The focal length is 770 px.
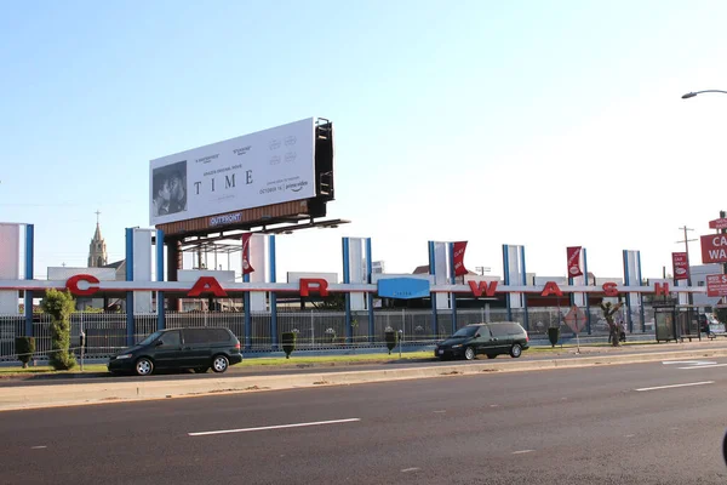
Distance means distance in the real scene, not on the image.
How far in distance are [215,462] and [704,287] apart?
67.6 metres

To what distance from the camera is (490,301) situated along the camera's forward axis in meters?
61.8

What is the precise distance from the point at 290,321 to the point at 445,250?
12.8 meters

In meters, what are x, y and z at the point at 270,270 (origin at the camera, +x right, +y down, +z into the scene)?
(-5.21, 1.60, 43.50)

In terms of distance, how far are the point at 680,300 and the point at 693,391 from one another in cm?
5509

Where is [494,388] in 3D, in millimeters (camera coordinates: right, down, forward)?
(2991, 3322, 17609)

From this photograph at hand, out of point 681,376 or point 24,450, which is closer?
point 24,450

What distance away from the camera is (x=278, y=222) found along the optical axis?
46.2m

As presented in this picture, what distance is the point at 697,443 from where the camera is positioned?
32.1 feet

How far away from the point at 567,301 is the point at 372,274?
20.6m

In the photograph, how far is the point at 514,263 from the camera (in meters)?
53.9

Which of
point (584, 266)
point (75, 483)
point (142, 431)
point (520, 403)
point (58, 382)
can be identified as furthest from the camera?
point (584, 266)

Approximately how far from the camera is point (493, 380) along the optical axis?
66.5 feet

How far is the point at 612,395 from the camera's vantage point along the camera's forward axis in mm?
15422

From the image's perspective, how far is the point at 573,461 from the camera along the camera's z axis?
868 cm

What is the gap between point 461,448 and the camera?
965 centimetres

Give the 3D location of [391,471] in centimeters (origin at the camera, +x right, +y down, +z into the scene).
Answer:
(30, 244, 827)

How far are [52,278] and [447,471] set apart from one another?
109ft

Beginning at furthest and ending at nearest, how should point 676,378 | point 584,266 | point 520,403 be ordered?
point 584,266 → point 676,378 → point 520,403

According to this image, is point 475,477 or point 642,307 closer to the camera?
point 475,477

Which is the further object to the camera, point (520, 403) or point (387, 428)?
point (520, 403)

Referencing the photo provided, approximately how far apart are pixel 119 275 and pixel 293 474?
193 ft

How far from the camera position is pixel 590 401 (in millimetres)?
14477
